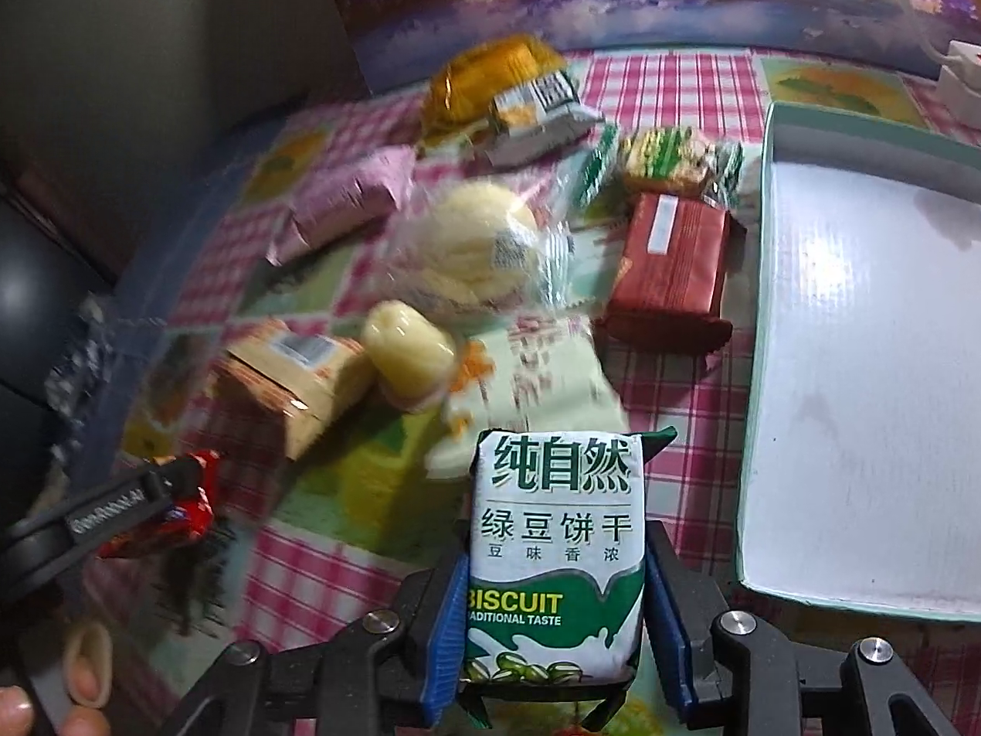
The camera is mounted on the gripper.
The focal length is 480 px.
(1) Moving straight at a fixed speed, which of the green-and-white biscuit pack @ (554, 482) or the brown-red pack @ (673, 257) would take the camera more seconds to touch?
Solution: The brown-red pack
(2) Panning which way, right or left, would be sensible if you want the red packet @ (186, 520) centred in the shot?
Solution: Left
(3) From the camera, which is not to the left of the other, the red packet @ (186, 520) or the green-and-white biscuit pack @ (554, 482)?
Solution: The green-and-white biscuit pack
(4) Would it be wrong to say the brown-red pack @ (673, 257) is in the left half of the picture?
Solution: Yes
(5) Which direction of camera yaw, left or right, would take the brown-red pack @ (673, 257) farther from the middle of the image?
Solution: Left
